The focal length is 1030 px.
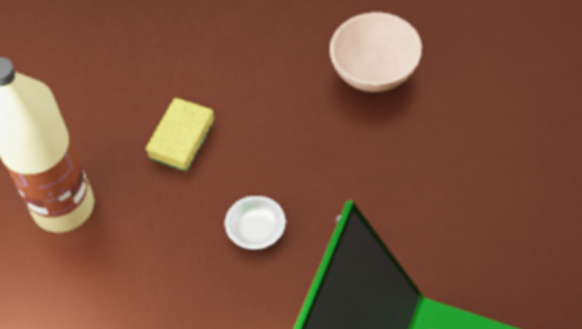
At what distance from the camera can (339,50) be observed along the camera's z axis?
1485 millimetres

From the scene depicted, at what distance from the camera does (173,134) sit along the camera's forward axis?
1421 millimetres

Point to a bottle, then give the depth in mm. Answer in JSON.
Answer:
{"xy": [36, 148], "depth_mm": 1207}

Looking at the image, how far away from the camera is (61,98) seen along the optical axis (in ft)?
4.911

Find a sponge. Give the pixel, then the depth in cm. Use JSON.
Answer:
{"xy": [180, 135], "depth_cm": 141.9}

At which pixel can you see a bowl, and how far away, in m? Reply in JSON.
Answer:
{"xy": [255, 222], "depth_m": 1.371}

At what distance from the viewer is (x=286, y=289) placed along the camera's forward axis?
1322mm

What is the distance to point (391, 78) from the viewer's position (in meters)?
1.484

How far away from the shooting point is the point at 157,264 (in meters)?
1.348

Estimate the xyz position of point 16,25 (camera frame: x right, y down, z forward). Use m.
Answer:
(-0.426, -0.217, 1.574)

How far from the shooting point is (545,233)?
135.2cm

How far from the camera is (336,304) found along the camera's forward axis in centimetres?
113.7
